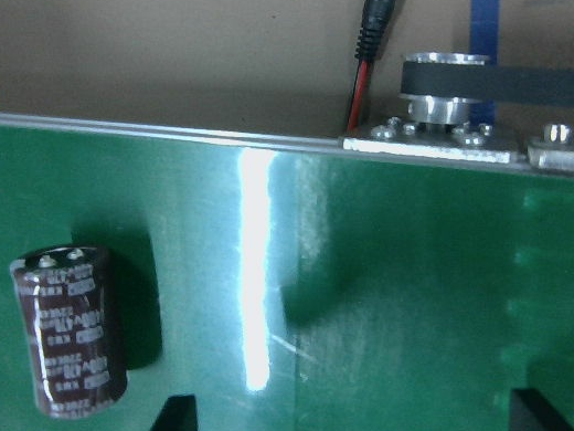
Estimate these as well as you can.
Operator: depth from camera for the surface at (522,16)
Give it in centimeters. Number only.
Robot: 18.0
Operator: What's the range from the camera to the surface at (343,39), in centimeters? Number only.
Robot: 20.3
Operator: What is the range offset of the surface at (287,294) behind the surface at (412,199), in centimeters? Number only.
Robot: 2.2
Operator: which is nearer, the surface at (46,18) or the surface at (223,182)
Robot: surface at (223,182)
